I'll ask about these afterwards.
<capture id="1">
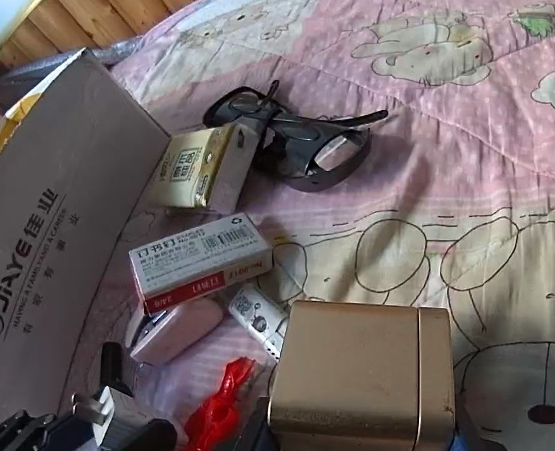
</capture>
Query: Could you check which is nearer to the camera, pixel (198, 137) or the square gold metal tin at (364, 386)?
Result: the square gold metal tin at (364, 386)
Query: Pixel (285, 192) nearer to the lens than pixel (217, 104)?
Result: yep
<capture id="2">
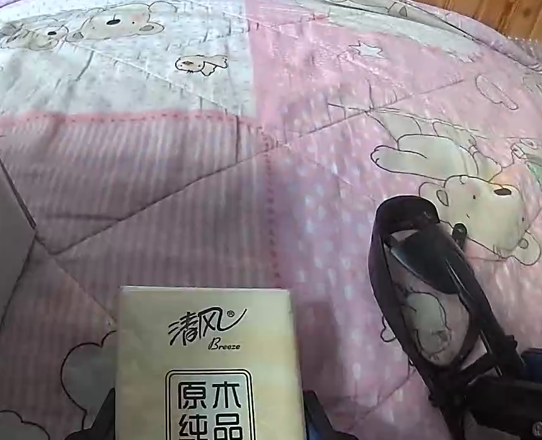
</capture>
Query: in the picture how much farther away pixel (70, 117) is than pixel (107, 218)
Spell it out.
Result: forty millimetres
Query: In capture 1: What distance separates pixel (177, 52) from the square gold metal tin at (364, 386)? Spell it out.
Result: five hundred seven millimetres
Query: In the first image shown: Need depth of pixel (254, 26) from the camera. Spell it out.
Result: four hundred twelve millimetres
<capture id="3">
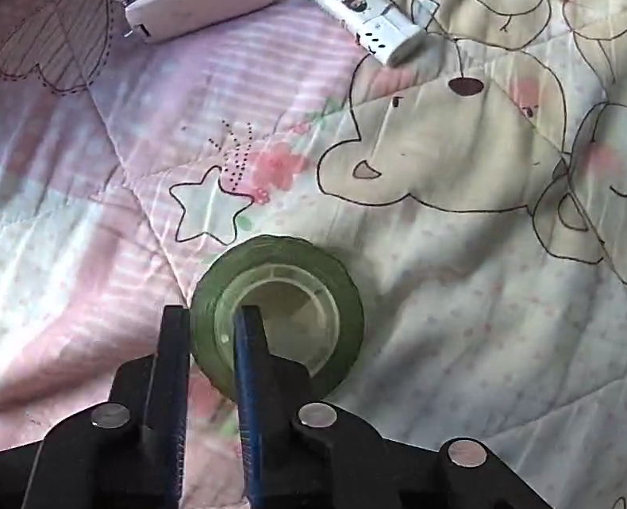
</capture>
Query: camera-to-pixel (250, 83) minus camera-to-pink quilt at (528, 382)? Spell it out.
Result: twenty-four millimetres
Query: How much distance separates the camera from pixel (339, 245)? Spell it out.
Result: one hundred forty-four millimetres
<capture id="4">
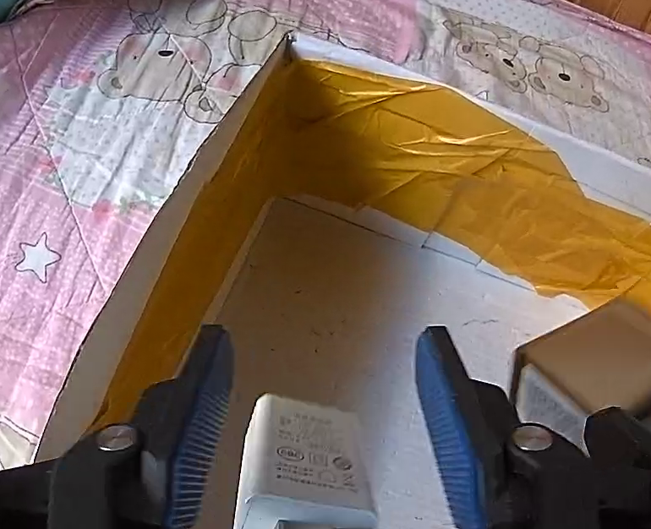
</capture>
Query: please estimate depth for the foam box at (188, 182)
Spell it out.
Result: one hundred sixty-six millimetres
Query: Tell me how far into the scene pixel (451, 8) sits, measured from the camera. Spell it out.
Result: four hundred seventeen millimetres
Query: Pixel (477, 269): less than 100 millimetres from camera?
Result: nope
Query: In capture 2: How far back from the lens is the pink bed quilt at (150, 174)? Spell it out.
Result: one hundred seventy millimetres
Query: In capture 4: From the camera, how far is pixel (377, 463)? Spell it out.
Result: two hundred forty-three millimetres
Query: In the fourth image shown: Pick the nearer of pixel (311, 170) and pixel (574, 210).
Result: pixel (574, 210)
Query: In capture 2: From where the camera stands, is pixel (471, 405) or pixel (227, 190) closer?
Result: pixel (471, 405)
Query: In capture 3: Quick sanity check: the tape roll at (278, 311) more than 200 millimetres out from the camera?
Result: nope
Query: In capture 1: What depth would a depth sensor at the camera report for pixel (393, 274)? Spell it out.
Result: one hundred sixty-eight millimetres
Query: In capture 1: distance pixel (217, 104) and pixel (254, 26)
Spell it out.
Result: one hundred eighty-seven millimetres
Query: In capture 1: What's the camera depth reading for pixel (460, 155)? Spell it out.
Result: one hundred eighty-five millimetres
